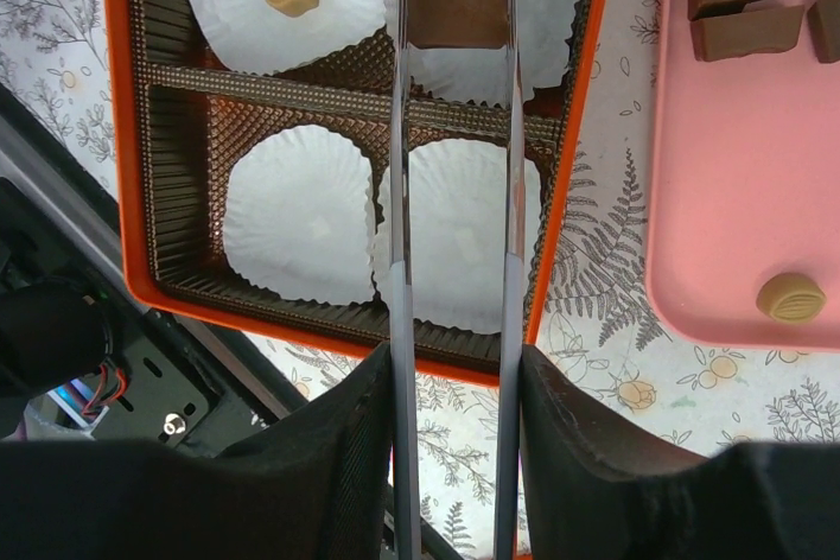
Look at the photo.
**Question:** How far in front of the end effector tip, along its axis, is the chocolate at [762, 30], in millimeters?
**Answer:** 118

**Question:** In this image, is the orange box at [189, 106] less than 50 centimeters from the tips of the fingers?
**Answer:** yes

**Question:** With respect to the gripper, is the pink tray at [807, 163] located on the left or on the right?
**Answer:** right

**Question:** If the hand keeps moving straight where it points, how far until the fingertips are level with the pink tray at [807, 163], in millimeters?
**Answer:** 100

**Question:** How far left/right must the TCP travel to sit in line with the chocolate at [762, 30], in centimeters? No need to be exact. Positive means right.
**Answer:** 11

